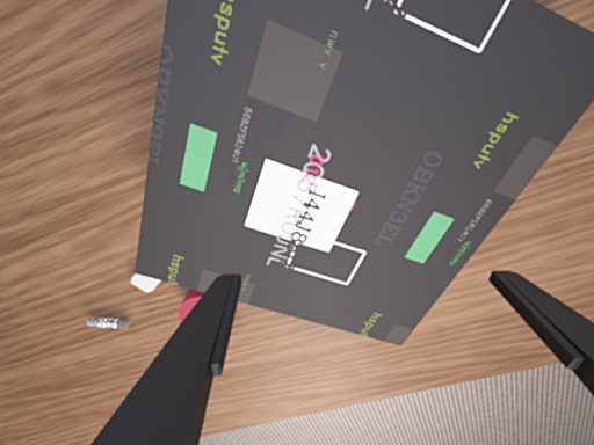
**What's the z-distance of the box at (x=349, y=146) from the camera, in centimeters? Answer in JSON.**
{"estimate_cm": 16.9}

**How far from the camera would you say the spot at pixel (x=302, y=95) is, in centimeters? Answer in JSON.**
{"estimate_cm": 15.7}

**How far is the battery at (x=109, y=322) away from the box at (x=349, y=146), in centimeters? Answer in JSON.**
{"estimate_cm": 33.0}

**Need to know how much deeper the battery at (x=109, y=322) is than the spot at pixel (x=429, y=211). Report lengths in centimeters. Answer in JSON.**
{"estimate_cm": 12.9}

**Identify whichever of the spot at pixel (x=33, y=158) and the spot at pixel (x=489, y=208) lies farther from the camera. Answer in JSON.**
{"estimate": "spot at pixel (x=33, y=158)"}

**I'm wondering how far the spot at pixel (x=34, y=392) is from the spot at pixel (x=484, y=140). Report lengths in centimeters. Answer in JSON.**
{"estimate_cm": 60.8}

